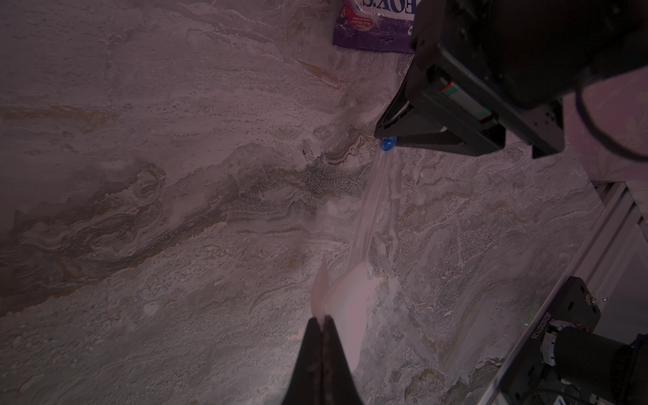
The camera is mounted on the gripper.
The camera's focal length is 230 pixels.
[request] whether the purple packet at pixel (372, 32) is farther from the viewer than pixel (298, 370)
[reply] yes
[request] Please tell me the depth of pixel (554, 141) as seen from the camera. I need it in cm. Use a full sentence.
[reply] From where the picture was taken, pixel (554, 141) is about 12.3 cm away.
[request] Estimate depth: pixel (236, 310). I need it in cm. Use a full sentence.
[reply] From where the picture was taken, pixel (236, 310) is about 20.5 cm away.
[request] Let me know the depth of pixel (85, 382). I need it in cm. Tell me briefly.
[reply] The camera sees pixel (85, 382) at a depth of 17.1 cm.
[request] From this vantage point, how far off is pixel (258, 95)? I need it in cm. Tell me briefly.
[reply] The camera depth at pixel (258, 95) is 22.9 cm.
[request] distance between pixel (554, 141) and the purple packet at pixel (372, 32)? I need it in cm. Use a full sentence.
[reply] Between pixel (554, 141) and the purple packet at pixel (372, 32), the distance is 21.1 cm.
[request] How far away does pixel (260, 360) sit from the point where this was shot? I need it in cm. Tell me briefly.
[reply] The depth of pixel (260, 360) is 20.7 cm.
